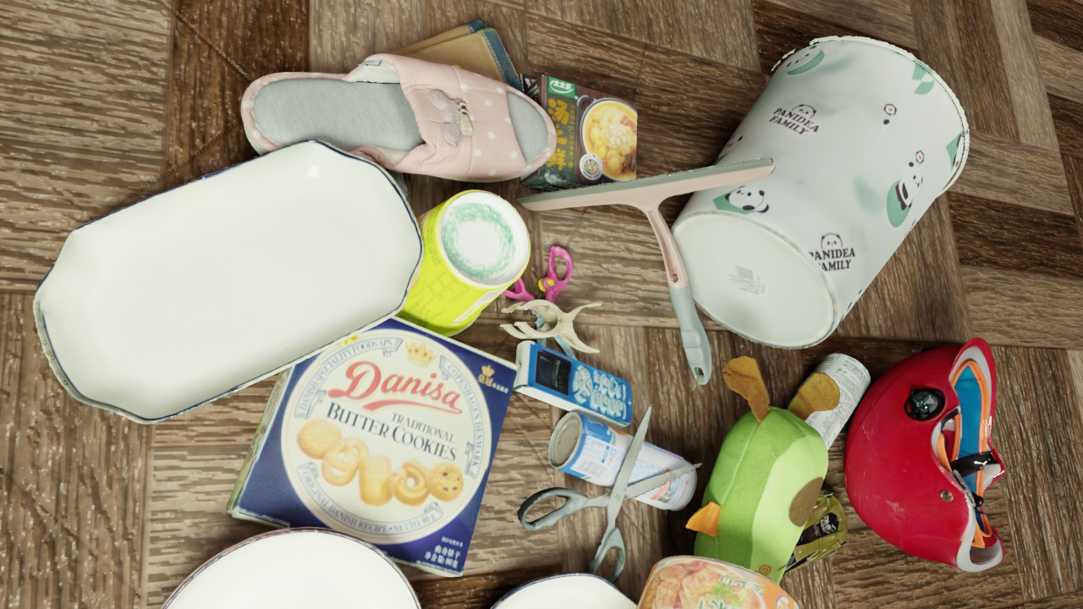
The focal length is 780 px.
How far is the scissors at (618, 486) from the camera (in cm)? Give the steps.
Edge pixels: (518, 517), (699, 464)
Actual span across the view ~ 16.5 cm
Span in pixels = sqrt((699 - 518)**2 + (517 - 464)**2) = 189 px
Depth = focal length * actual span / span in pixels = 780 * 16.5 / 189 = 68.1 cm
